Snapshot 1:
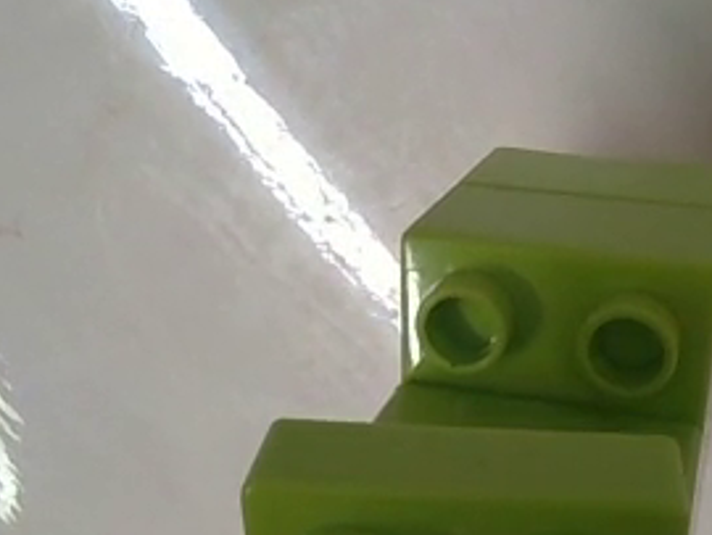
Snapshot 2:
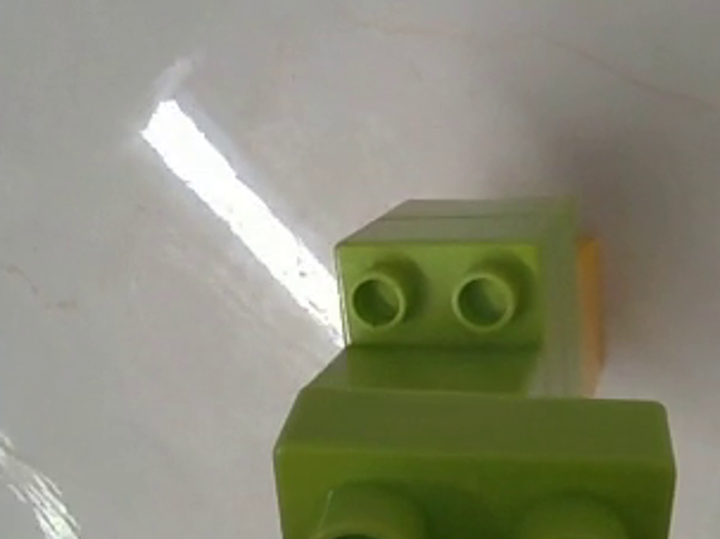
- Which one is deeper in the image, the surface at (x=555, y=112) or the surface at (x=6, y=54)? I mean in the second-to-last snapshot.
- The surface at (x=6, y=54).
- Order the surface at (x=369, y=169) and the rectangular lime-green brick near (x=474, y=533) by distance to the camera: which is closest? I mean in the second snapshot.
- The rectangular lime-green brick near (x=474, y=533).
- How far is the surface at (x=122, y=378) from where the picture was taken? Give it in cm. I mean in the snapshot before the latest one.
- 21.8 cm.
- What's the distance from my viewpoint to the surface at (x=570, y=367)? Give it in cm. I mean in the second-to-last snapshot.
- 9.7 cm.
